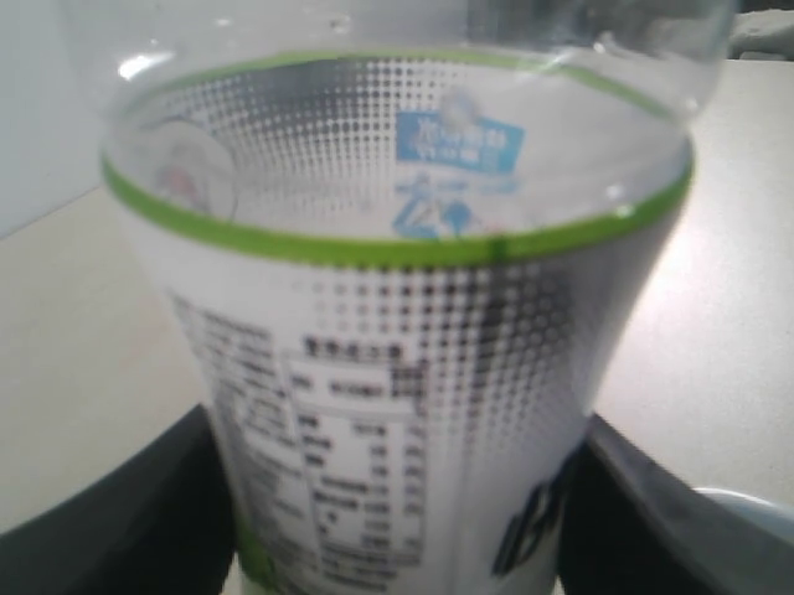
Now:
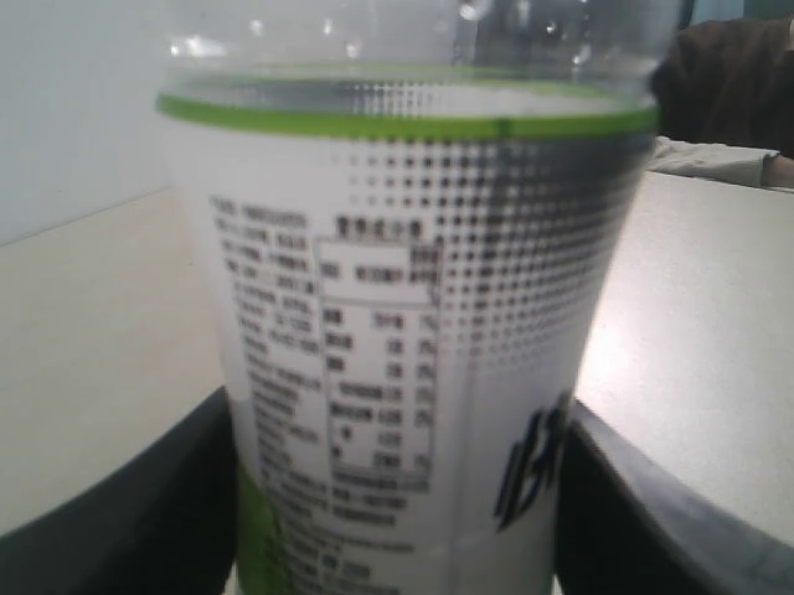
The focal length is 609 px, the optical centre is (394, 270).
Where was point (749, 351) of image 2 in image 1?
[780, 261]
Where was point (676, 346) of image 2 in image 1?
[696, 264]
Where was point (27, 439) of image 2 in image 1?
[16, 437]
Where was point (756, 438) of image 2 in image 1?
[777, 368]
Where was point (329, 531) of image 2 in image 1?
moved
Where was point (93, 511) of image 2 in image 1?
on the gripper
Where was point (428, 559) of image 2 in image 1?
out of view
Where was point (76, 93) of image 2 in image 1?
[37, 56]
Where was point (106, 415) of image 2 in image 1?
[91, 404]
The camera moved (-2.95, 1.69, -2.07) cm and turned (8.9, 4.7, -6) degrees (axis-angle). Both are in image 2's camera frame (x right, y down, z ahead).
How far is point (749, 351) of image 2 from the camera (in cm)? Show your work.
Match in image 1: (780, 261)
Lens distortion: small
Corrected for the turn = (780, 261) rotated by (-8.9, -4.7, 6) degrees = (712, 391)
Parallax in y = 391 - 351 = 40 px
Pixels from centre = 391 - 270 = 121 px
Depth = (focal length * move down - pixels from centre * move ahead) / parallax = (609 * 1.69 - 121 * (-2.07)) / 40 = (1029.21 - (-250.47)) / 40 = 1279.68 / 40 = 32.0 cm
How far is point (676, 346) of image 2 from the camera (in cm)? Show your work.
Match in image 1: (696, 264)
Lens distortion: small
Corrected for the turn = (696, 264) rotated by (-8.9, -4.7, 6) degrees = (634, 386)
Parallax in x = 634 - 676 = -42 px
Pixels from centre = 634 - 394 = 240 px
Depth = (focal length * move right - pixels from centre * move ahead) / parallax = (609 * (-2.95) - 240 * (-2.07)) / (-42) = (-1796.55 - (-496.8)) / (-42) = -1299.75 / (-42) = 30.9 cm
